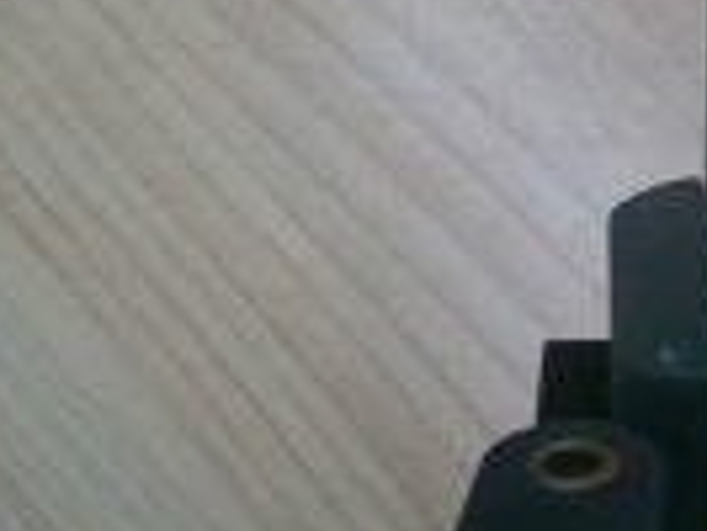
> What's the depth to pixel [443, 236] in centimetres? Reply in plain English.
About 20.5 centimetres.
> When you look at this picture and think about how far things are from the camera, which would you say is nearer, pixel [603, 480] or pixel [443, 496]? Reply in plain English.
Pixel [603, 480] is closer.
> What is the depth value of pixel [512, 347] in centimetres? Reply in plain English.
Roughly 19.5 centimetres.
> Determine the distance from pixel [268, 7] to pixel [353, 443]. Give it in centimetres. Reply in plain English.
They're about 8.7 centimetres apart.
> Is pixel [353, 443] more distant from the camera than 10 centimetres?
yes
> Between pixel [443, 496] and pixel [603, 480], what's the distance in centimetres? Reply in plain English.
About 12.2 centimetres, straight-line.
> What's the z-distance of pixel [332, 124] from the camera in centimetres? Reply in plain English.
Somewhere near 21.8 centimetres.
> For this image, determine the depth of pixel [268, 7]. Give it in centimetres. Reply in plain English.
23.0 centimetres from the camera.
